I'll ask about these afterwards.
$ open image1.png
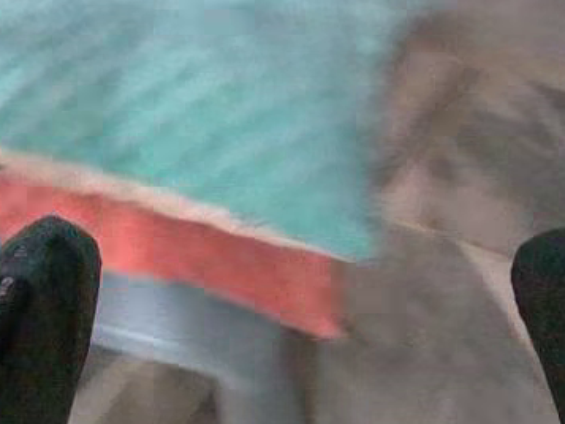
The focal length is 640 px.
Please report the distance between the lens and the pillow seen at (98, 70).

~32.7 centimeters

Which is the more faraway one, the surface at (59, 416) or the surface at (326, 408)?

the surface at (326, 408)

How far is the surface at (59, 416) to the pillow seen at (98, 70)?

~27.0 centimeters

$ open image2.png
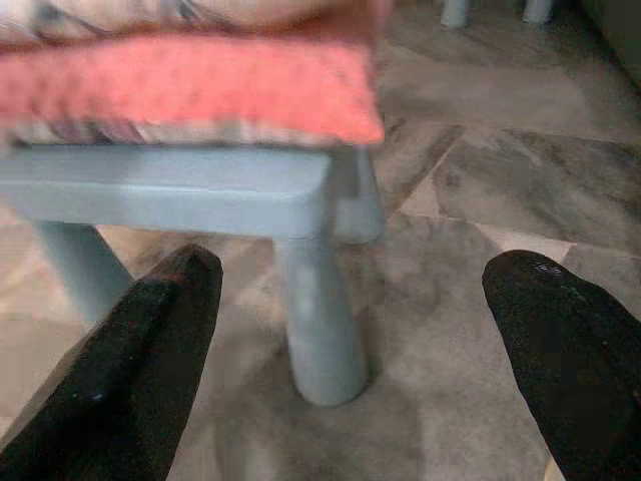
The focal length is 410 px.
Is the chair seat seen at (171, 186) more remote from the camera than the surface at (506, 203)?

no

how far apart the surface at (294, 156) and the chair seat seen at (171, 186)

~9.5 centimeters

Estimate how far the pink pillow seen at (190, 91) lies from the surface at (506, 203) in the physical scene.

~61.3 centimeters

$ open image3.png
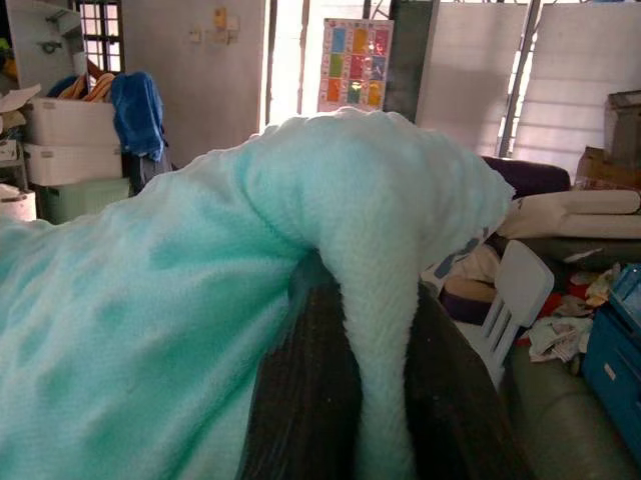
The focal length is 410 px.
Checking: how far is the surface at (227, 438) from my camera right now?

~8.0 centimeters

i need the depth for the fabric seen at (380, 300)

~6.4 centimeters

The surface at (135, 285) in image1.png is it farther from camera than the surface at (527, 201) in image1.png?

no

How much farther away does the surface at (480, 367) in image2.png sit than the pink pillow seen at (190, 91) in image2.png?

~23.1 centimeters

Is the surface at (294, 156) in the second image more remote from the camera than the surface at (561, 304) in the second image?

yes

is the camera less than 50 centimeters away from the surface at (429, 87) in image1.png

no

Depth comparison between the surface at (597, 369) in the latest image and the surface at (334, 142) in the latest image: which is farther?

the surface at (597, 369) in the latest image

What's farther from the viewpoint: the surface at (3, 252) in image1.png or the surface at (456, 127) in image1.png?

the surface at (456, 127) in image1.png

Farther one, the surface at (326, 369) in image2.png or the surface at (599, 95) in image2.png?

the surface at (599, 95) in image2.png

